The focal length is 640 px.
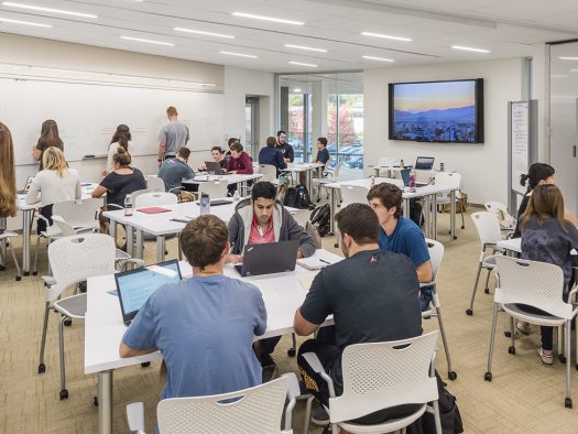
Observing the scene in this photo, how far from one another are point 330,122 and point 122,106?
6.11 m

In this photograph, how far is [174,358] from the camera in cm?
227

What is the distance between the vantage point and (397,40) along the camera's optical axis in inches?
360

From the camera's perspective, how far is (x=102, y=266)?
14.6 feet

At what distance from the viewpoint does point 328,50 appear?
412 inches

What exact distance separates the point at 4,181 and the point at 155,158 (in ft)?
31.8

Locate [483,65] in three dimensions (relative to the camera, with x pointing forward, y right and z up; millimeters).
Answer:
(11456, 3563, 2768)

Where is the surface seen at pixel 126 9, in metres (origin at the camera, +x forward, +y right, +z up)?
(7.39, -1.78, 2.30)

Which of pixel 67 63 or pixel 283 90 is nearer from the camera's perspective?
pixel 67 63

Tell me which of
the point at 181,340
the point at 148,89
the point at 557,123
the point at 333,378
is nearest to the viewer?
the point at 181,340

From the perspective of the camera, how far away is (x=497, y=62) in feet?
36.9

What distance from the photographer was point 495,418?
346cm

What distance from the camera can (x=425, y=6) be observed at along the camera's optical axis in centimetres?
649

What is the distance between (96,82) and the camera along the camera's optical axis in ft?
37.2

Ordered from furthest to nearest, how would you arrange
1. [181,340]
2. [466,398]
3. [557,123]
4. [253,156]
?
1. [253,156]
2. [557,123]
3. [466,398]
4. [181,340]

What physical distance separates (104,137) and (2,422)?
841 cm

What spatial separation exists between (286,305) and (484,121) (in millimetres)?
9559

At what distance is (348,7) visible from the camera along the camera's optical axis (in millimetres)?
6691

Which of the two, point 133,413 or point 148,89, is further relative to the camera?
point 148,89

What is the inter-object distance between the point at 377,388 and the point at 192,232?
0.94 metres

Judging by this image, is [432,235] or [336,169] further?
[336,169]

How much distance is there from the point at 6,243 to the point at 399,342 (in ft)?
21.1

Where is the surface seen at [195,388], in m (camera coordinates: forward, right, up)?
(2.24, -0.31, -0.58)
